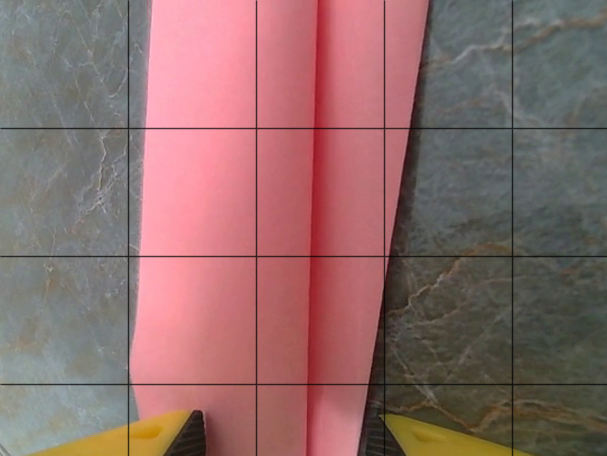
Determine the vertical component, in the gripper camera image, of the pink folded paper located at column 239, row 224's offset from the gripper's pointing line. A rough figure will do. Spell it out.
Up four centimetres
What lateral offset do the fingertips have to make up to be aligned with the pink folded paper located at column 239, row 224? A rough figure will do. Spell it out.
Left one centimetre
